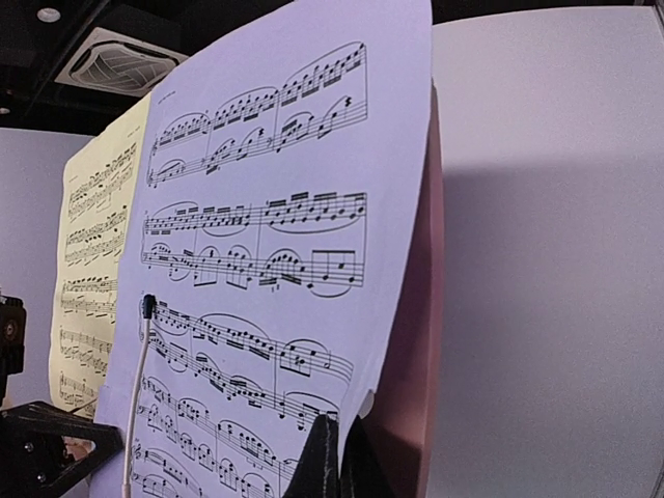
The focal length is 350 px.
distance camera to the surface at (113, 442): 16.6 centimeters
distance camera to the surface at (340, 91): 9.9 centimeters
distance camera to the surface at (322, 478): 6.2 centimeters
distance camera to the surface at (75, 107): 294.5 centimeters
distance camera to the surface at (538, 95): 39.7 centimeters
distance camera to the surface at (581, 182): 38.3 centimeters
